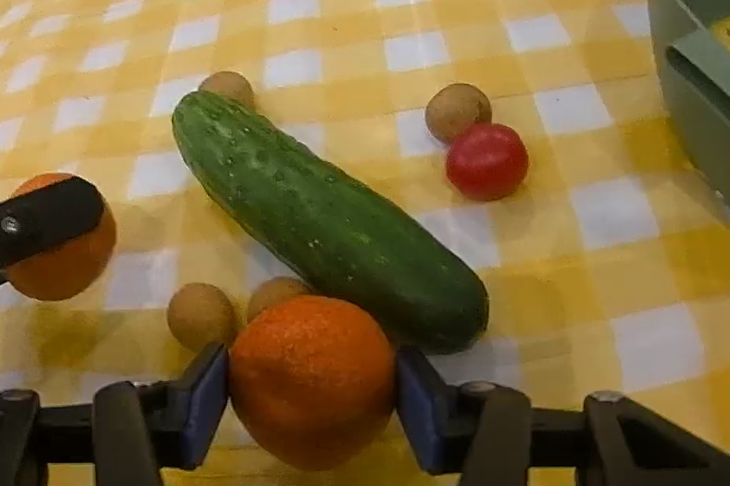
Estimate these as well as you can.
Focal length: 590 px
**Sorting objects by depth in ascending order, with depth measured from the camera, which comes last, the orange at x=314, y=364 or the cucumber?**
the cucumber

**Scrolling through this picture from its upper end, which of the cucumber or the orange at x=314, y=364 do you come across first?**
the cucumber

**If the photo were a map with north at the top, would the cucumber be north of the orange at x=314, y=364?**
yes

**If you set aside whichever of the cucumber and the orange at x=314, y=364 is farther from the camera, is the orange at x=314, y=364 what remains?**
yes

